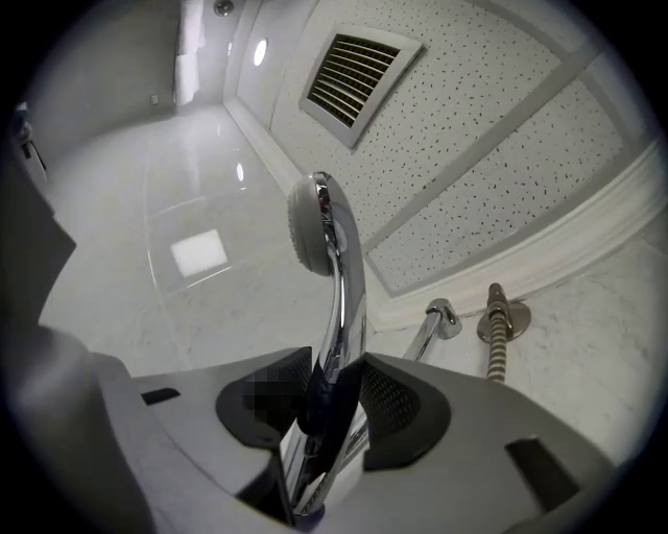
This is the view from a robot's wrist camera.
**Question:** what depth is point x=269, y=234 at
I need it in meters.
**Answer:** ~0.387 meters

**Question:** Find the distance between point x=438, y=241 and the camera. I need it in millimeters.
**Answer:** ~262 millimeters

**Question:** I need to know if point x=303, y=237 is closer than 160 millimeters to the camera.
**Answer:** yes

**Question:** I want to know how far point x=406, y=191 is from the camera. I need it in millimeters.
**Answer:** ~266 millimeters

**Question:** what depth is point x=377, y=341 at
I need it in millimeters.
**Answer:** ~362 millimeters

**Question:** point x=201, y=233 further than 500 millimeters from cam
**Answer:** no

